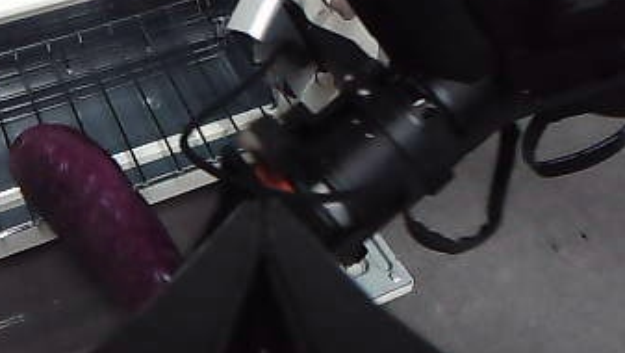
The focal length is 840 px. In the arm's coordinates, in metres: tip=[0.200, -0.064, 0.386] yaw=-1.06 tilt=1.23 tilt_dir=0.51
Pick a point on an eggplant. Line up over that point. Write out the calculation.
Eggplant: at (95, 212)
Spot straight below the gripper: below the picture
Offset right in the picture ≈ -0.092 m
Offset up in the picture ≈ 0.226 m
Picture right, in the arm's axes = (cos(yaw), sin(yaw)) = (cos(-1.06), sin(-1.06)) = (0.489, -0.872)
Picture up, in the arm's axes = (-sin(yaw), cos(yaw)) = (0.872, 0.489)
Move = offset right * picture right + offset up * picture up = -0.092 * (0.489, -0.872) + 0.226 * (0.872, 0.489) = (0.152, 0.191) m
New position = tip + move = (0.200, -0.064) + (0.152, 0.191) = (0.352, 0.127) m
Length of the move = sqrt(0.152^2 + 0.191^2) = 0.244 m
Lined up to begin with (within 0.02 m)? 0.244 >= 0.02, so no
